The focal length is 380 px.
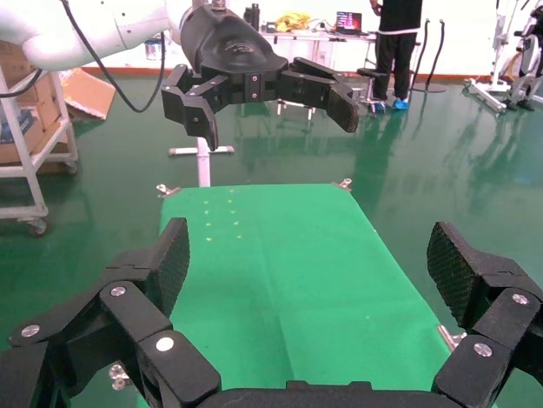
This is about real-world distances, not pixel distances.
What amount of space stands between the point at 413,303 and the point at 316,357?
0.862 feet

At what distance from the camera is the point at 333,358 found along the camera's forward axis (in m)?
0.73

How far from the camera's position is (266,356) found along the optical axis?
0.74 m

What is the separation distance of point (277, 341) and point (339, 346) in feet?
0.41

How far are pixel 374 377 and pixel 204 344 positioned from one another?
0.34m

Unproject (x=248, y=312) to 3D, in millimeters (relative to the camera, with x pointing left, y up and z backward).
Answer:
(52, -243, -847)

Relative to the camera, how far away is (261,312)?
0.84 metres

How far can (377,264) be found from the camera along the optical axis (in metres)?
0.95

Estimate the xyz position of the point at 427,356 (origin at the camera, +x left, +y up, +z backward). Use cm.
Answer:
(-30.1, -29.4, -71.3)

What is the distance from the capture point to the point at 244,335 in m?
0.79

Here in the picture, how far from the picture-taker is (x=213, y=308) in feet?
2.84

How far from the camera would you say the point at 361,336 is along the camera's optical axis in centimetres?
76.7

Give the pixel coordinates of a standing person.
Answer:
(396,41)

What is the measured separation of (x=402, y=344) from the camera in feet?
2.43
